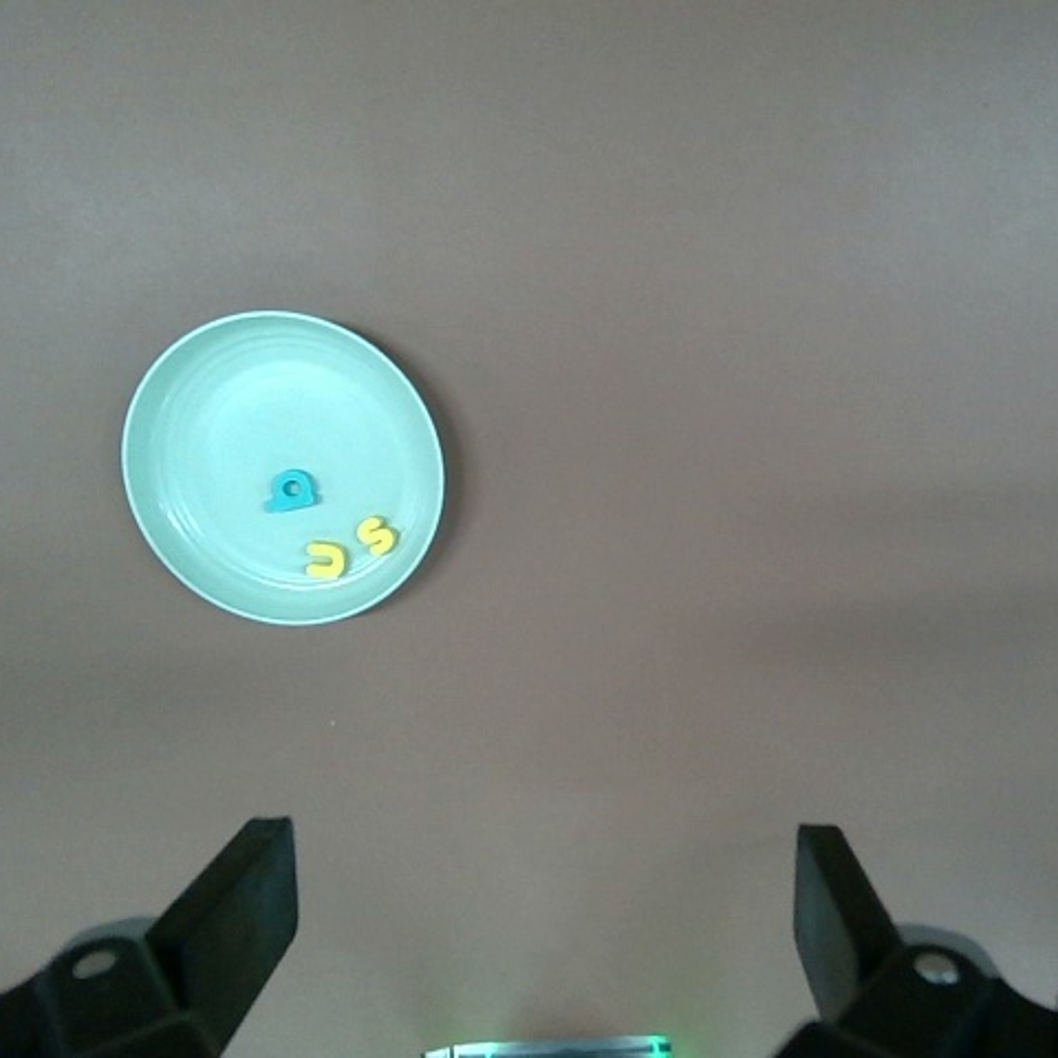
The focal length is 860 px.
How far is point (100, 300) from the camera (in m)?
0.53
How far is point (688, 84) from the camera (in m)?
0.51
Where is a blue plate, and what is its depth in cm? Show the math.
Pixel: (278, 435)
Endpoints: (166, 351), (400, 585)
Size in the image = sqrt((400 - 166)^2 + (585 - 351)^2) = 331 px
Physical size ≈ 19.9 cm
Depth = focal length * physical size / size in the image = 860 * 19.9 / 331 = 51.7 cm
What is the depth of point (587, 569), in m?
0.58
